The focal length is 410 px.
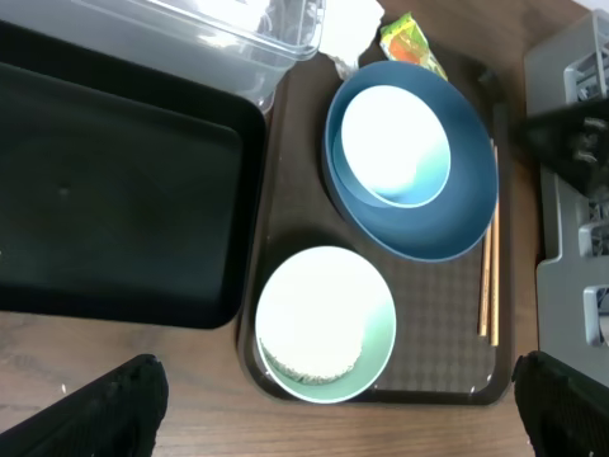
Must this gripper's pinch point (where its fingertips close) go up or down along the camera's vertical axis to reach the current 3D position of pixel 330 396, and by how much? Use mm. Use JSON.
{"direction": "down", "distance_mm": 97}

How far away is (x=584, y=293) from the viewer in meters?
0.423

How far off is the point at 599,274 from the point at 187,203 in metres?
0.420

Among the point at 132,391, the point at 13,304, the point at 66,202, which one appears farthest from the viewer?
the point at 66,202

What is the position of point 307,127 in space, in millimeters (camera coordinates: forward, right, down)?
(399, 4, -97)

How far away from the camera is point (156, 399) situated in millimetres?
96

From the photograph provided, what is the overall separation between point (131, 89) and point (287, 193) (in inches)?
5.91

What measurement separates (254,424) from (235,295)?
0.339 feet

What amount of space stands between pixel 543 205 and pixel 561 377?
1.642 ft

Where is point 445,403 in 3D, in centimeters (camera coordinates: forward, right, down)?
(39.6, 14.0, 17.3)

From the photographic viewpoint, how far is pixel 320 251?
0.334 m

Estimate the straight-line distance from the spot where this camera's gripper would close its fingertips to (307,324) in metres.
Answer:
0.260

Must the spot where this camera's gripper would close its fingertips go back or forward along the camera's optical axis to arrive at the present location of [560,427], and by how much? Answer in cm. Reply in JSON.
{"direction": "back", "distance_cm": 1.9}

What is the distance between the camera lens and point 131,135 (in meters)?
0.340

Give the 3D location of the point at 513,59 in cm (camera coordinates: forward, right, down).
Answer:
(54.6, 28.9, -23.5)

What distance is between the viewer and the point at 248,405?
1.086 feet

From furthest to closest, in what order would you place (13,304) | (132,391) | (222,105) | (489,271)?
(489,271) > (222,105) > (13,304) > (132,391)

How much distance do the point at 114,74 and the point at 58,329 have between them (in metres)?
0.190

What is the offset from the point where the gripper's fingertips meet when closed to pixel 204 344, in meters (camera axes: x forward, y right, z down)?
(0.234, -0.084, 0.057)

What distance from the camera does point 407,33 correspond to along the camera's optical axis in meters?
0.443

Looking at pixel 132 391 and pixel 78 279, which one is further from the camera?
pixel 78 279

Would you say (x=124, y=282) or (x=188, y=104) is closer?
(x=124, y=282)

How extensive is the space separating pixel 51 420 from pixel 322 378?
297 mm

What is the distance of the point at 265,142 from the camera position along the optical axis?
0.356m

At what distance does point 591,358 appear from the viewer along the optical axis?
1.327ft

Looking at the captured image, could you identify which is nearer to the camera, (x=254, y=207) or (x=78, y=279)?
(x=78, y=279)

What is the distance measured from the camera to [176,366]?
31.9 centimetres
